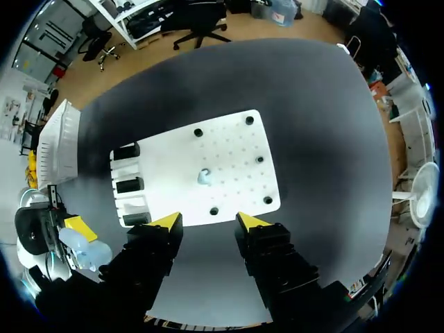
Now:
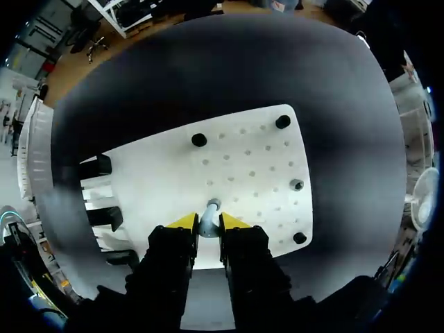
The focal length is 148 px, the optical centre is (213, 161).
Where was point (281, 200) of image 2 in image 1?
[251, 171]
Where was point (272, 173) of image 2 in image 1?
[244, 153]
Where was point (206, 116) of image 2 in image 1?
[202, 119]
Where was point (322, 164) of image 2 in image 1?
[283, 148]
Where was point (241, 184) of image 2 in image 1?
[223, 159]
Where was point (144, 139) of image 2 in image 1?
[163, 133]
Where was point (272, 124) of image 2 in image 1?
[243, 122]
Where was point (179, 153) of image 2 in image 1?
[185, 141]
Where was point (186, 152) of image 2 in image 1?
[189, 141]
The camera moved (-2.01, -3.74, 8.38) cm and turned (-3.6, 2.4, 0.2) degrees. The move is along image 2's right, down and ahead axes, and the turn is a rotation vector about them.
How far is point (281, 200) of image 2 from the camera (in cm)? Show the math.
Match in image 1: (251, 171)
Lens distortion: too large to triangulate
Estimated depth ≈ 12.8 cm
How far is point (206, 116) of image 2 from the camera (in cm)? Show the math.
Match in image 1: (202, 119)
Lens distortion: small
Corrected for the turn = (202, 119) rotated by (3.6, -2.4, -0.2) degrees = (195, 109)
Disparity in x = 195 − 206 = -11 px
Pixels from centre = 195 − 213 = -18 px
Depth = (focal length × move right − pixels from centre × move ahead) ÷ disparity = (148 × (-2.01) − (-18) × 8.38) ÷ (-11) = (-297.48 − (-150.84)) ÷ (-11) = -146.64 ÷ (-11) = 13.3 cm
